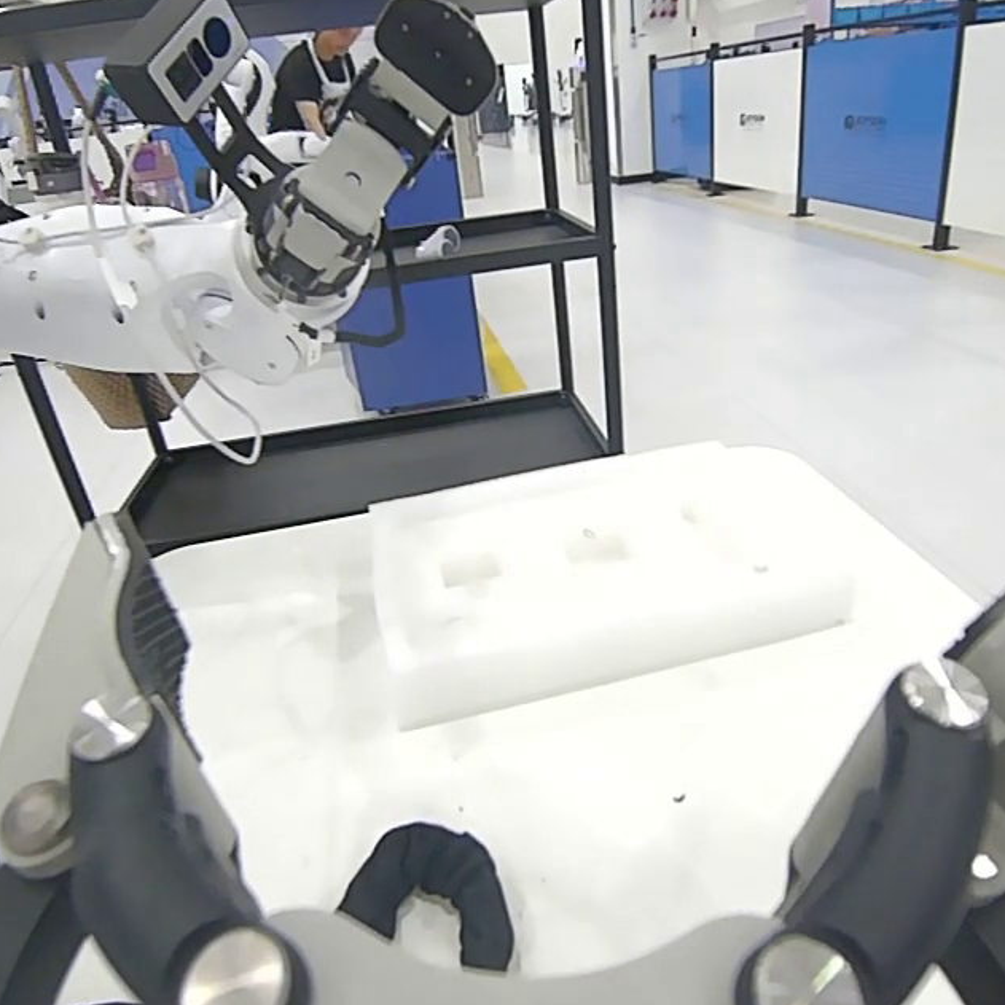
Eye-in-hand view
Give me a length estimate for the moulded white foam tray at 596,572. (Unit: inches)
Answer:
11.5 in
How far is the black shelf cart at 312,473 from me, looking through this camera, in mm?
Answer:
1103 mm
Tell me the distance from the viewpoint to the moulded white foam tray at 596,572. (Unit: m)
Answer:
0.509 m
